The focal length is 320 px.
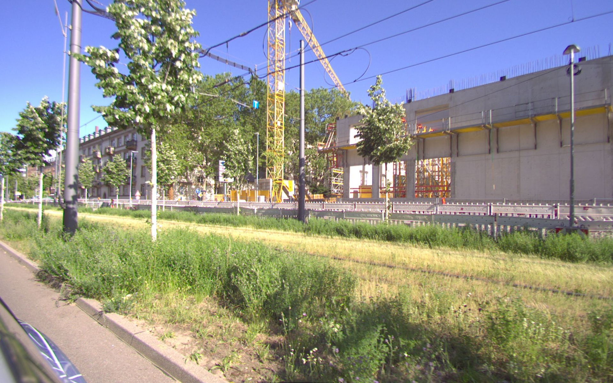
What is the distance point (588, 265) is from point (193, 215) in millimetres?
20328

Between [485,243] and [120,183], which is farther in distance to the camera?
[120,183]

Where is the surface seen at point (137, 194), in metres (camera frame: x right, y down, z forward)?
(-25.51, 0.62, 49.44)

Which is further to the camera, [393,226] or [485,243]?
[393,226]

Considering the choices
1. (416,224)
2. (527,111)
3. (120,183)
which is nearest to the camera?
(416,224)

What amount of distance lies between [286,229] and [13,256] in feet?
31.2

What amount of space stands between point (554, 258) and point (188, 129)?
59040 millimetres

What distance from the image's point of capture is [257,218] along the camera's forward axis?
16.6 m

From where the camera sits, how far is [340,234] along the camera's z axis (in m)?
13.0

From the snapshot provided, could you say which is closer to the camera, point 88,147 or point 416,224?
point 416,224

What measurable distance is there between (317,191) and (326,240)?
4769 centimetres

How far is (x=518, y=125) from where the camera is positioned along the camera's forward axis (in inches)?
968

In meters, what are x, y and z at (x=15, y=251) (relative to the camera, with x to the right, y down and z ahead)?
(-7.90, 1.62, 8.78)

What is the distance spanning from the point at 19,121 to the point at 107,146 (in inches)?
2468

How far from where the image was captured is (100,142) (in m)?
70.5

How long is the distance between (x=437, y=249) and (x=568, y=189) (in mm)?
18832

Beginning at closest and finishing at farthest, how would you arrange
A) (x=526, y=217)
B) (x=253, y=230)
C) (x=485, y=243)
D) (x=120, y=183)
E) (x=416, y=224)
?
(x=485, y=243), (x=526, y=217), (x=416, y=224), (x=253, y=230), (x=120, y=183)

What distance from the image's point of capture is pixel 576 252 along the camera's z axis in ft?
27.7

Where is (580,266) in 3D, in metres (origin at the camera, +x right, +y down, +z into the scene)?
(6.39, 1.68, 7.30)

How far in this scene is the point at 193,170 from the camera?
59654 mm

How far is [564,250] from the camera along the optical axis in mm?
8482

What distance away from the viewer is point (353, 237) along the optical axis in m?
12.3

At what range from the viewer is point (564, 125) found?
22516 millimetres
